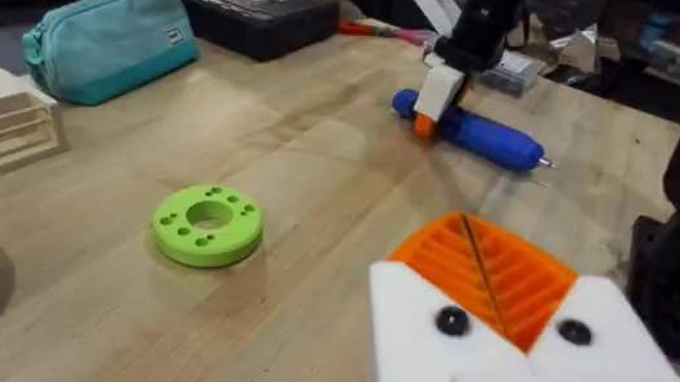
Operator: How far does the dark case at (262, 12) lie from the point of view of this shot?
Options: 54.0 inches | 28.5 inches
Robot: 28.5 inches
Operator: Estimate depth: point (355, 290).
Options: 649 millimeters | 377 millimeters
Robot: 377 millimeters
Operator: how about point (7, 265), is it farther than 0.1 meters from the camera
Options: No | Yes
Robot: Yes
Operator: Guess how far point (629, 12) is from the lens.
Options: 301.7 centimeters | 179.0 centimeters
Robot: 179.0 centimeters
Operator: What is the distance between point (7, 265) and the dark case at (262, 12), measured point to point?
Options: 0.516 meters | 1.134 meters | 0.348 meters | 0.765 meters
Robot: 0.516 meters
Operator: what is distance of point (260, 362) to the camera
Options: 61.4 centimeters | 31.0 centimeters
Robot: 31.0 centimeters
